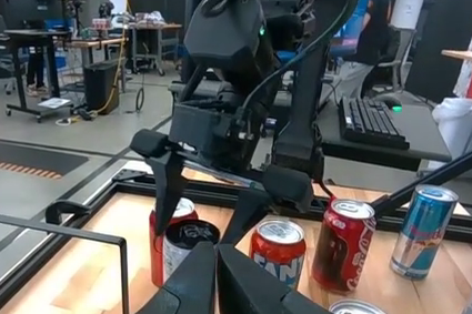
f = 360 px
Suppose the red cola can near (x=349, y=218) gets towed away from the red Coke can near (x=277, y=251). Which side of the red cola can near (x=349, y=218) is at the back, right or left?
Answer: left
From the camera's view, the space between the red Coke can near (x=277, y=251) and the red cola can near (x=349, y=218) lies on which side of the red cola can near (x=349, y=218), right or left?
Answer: left
